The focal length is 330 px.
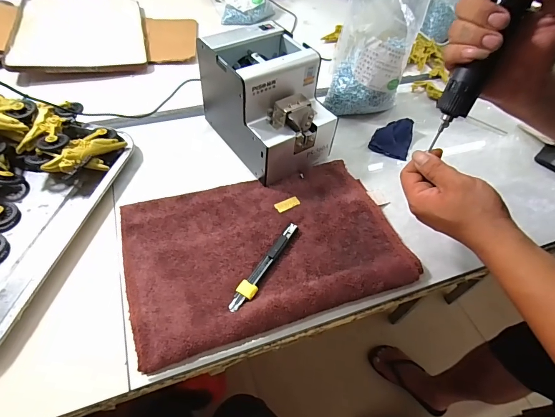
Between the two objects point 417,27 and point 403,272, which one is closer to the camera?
point 403,272

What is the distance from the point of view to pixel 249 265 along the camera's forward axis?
0.403 meters

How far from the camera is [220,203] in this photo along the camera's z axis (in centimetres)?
45.7

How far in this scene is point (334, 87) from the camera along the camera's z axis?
579 mm

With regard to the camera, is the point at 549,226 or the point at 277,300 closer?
the point at 277,300

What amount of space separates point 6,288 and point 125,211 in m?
0.149

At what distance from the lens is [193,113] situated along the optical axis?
60.5 cm

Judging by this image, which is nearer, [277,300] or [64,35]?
[277,300]

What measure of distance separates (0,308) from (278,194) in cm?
34.4

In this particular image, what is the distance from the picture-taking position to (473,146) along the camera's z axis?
590mm

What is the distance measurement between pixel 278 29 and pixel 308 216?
0.904 ft

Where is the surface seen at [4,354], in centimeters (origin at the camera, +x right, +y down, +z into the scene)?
(-27.0, 14.5, 32.9)

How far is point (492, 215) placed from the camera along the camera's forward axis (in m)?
0.324

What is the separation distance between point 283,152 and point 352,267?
0.179 meters

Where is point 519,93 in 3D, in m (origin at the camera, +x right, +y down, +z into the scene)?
(0.254, -0.121, 0.348)

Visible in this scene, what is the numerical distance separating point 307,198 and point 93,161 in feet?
0.998

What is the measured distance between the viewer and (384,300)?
0.403 metres

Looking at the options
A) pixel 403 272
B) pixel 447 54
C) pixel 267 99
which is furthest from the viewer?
pixel 267 99

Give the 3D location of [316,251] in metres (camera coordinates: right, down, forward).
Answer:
(0.050, 0.054, 0.419)

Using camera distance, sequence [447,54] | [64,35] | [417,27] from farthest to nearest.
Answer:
[64,35]
[417,27]
[447,54]

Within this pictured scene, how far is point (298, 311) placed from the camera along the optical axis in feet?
1.198

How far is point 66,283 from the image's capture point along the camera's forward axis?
38.6cm
